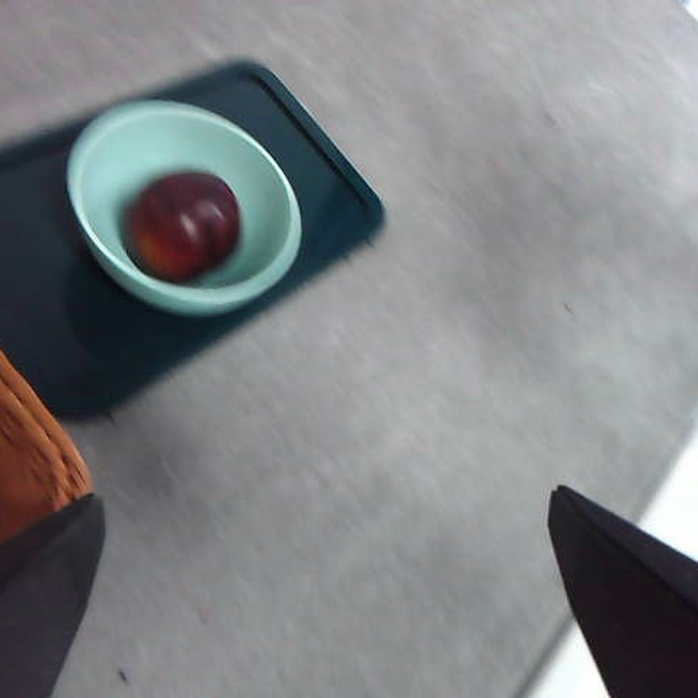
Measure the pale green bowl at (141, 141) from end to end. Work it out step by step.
Physical size ≈ 13.0 cm
Opposite edges: (117, 108), (246, 301)
Size in the image = sqrt((246 - 117)^2 + (301 - 108)^2) = 232 px
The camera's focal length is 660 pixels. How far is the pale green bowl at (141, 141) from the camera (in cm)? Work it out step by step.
Distance from the camera = focal length * physical size / size in the image = 660 * 13.0 / 232 = 37.0 cm
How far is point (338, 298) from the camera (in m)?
0.439
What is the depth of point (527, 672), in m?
0.380
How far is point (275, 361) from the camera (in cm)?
40.4
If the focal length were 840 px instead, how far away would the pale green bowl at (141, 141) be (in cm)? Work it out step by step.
Distance from the camera = focal length * physical size / size in the image = 840 * 13.0 / 232 = 47.1 cm
